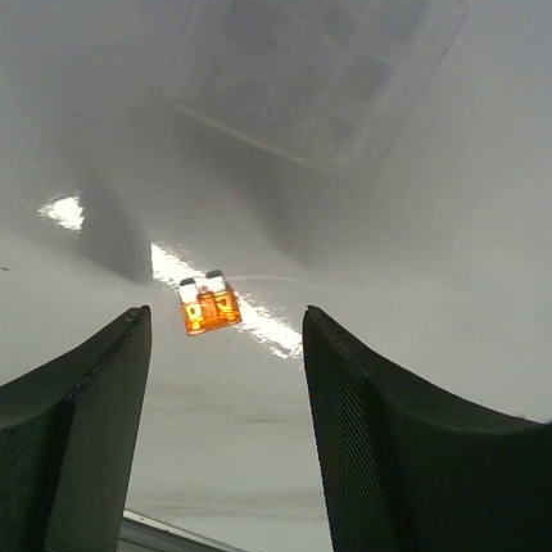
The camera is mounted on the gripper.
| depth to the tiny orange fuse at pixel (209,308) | 16.8 centimeters |
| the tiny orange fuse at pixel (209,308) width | 1.8 centimeters |
